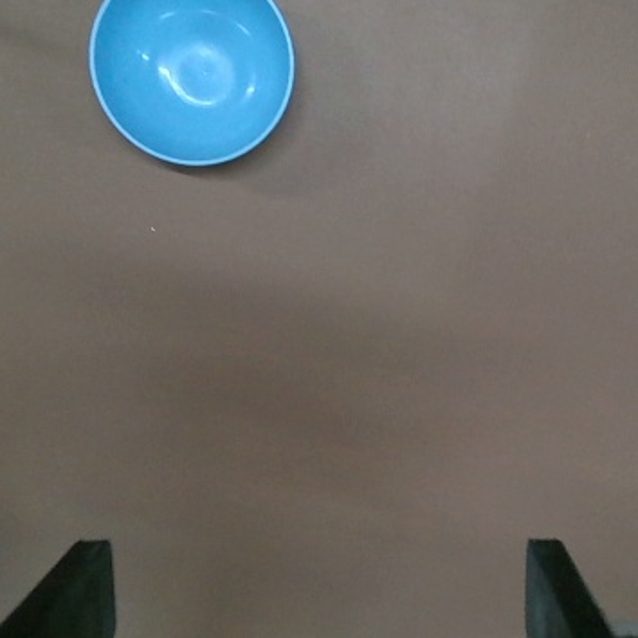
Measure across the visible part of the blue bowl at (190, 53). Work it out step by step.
Actual span ≈ 13.6 cm
Edge pixels: (91, 61), (294, 61)
Apparent span = 294 - 91 = 203 px
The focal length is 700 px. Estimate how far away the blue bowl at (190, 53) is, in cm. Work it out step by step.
Distance = focal length × actual span / apparent span = 700 × 13.6 / 203 = 46.9 cm
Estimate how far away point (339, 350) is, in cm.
56.9
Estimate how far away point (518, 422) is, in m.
0.593
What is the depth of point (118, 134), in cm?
52.2
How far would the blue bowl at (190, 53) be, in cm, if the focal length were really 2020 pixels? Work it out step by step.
Distance = focal length × actual span / apparent span = 2020 × 13.6 / 203 = 135.3 cm
